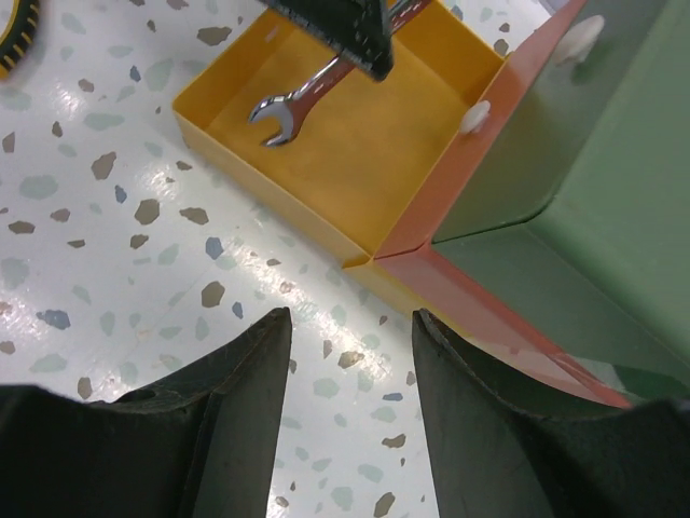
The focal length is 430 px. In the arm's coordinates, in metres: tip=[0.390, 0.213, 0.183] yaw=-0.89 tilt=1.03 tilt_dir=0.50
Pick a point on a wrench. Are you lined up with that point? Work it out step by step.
Wrench: at (291, 108)
Spot straight below the gripper: (285, 318)
Error right in the picture ≈ -0.011 m
Error up in the picture ≈ 0.114 m
Picture right, in the arm's axes = (cos(yaw), sin(yaw)) = (cos(-0.89), sin(-0.89)) = (0.629, -0.777)
Picture up, in the arm's axes = (-sin(yaw), cos(yaw)) = (0.777, 0.629)
Move = error right · picture right + error up · picture up = -0.011 · (0.629, -0.777) + 0.114 · (0.777, 0.629) = (0.082, 0.080) m
Target = tip + move = (0.390, 0.213) + (0.082, 0.080) = (0.472, 0.293) m
Length of the move = √(0.082² + 0.080²) = 0.115 m
Lined up (within 0.02 m)? 0.115 ≥ 0.02, so no
